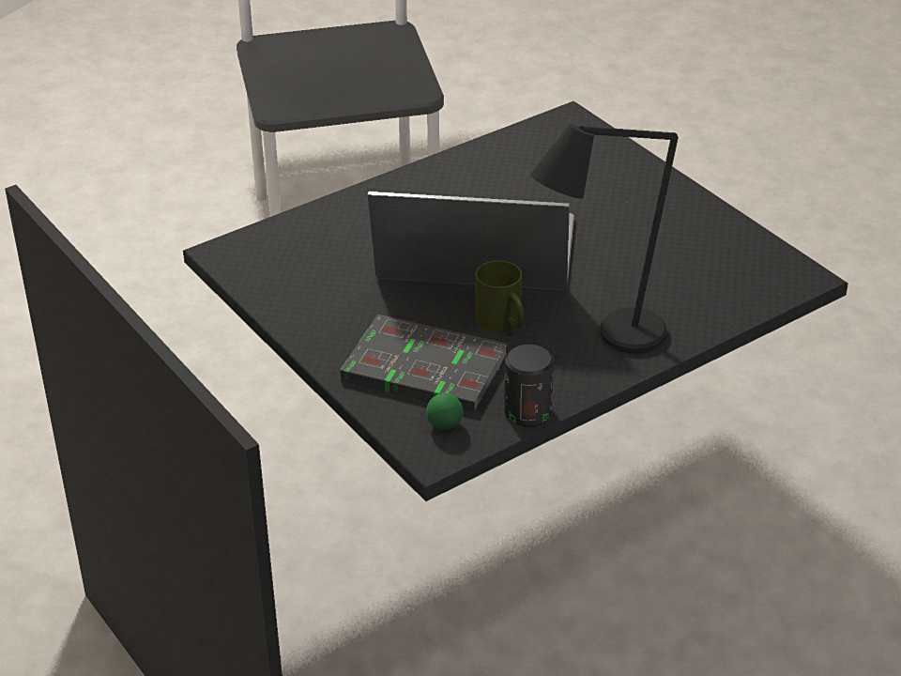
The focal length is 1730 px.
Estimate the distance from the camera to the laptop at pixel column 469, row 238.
2.88 metres
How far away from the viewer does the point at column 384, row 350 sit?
2.80 metres
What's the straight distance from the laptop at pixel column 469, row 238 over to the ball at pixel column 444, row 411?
0.37 metres
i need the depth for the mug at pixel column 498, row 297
2.83 metres
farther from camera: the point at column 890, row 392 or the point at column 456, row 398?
The point at column 890, row 392
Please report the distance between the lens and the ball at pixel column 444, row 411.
2.64 metres
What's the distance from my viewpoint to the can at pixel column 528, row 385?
2.63 metres
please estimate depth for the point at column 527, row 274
2.94 metres
